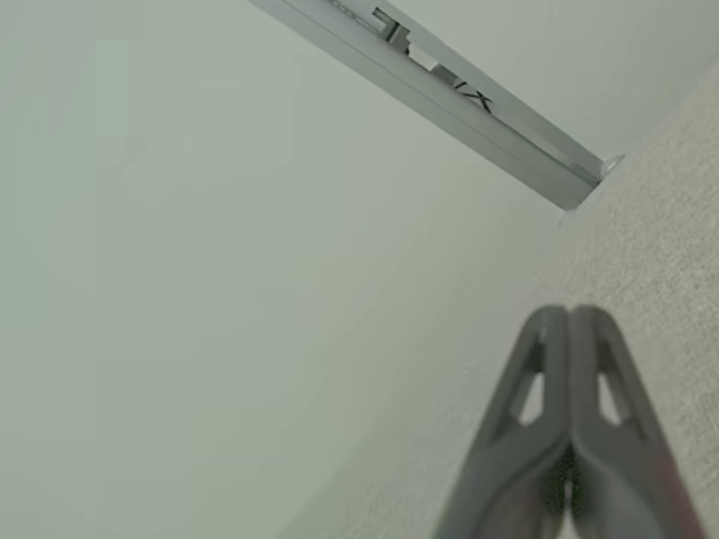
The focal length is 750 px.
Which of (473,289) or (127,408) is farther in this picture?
(127,408)

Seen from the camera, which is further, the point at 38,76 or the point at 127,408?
the point at 127,408

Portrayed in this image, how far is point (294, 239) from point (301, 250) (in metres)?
0.015

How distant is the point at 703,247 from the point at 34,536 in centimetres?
118.8

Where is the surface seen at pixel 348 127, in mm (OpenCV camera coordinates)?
(-8, -137, 754)

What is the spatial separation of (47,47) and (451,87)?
0.363 m

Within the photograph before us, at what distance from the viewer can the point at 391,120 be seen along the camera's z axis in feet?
2.429

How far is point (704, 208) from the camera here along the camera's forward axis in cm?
28.3

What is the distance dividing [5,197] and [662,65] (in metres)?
0.672

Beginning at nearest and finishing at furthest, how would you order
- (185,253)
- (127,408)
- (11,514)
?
(185,253), (127,408), (11,514)

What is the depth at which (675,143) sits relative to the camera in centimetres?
35.0

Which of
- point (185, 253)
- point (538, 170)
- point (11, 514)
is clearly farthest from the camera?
point (11, 514)

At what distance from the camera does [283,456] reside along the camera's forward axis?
104.3 centimetres

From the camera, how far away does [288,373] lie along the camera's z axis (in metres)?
0.949

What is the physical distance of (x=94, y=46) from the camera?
76.6 centimetres

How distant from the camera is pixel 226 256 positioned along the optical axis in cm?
86.7

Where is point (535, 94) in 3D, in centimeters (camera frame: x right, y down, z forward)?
(16.4, -16.9, 70.5)

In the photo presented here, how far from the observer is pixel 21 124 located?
0.829 metres

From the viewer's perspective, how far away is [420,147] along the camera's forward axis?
2.455ft

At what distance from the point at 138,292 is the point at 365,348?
0.250 m

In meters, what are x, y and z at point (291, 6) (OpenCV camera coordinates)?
(-0.056, -0.231, 0.703)

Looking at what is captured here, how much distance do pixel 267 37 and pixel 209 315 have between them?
33.5 cm
